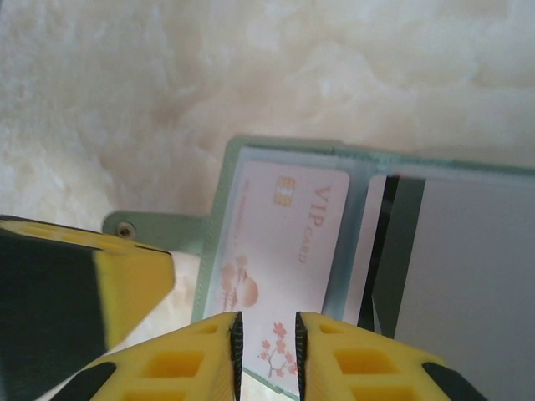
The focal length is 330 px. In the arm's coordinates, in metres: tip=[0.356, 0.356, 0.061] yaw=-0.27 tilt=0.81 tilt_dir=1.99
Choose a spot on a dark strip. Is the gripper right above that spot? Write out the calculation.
Dark strip: at (389, 287)
Going straight down, the gripper lands at: (319, 310)
Error right in the image ≈ 0.025 m
Error up in the image ≈ 0.009 m
Image right, in the arm's axes = (cos(yaw), sin(yaw)) = (cos(-0.27), sin(-0.27)) = (0.964, -0.267)
Image up, in the arm's axes = (-sin(yaw), cos(yaw)) = (0.267, 0.964)
Move = error right × image right + error up × image up = 0.025 × (0.964, -0.267) + 0.009 × (0.267, 0.964) = (0.027, 0.002) m
New position = tip + move = (0.356, 0.356) + (0.027, 0.002) = (0.383, 0.358) m
Length of the move = √(0.027² + 0.002²) = 0.027 m
Lined up (within 0.02 m)? 0.027 ≥ 0.02, so no
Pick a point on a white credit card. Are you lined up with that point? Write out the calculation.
White credit card: at (273, 259)
Going straight down, the gripper lands at: (319, 310)
Error right in the image ≈ -0.021 m
Error up in the image ≈ 0.018 m
Image right, in the arm's axes = (cos(yaw), sin(yaw)) = (cos(-0.27), sin(-0.27)) = (0.964, -0.267)
Image up, in the arm's axes = (-sin(yaw), cos(yaw)) = (0.267, 0.964)
Move = error right × image right + error up × image up = -0.021 × (0.964, -0.267) + 0.018 × (0.267, 0.964) = (-0.015, 0.023) m
New position = tip + move = (0.356, 0.356) + (-0.015, 0.023) = (0.341, 0.379) m
Length of the move = √((-0.015)² + 0.023²) = 0.027 m
Lined up (within 0.02 m)? 0.027 ≥ 0.02, so no
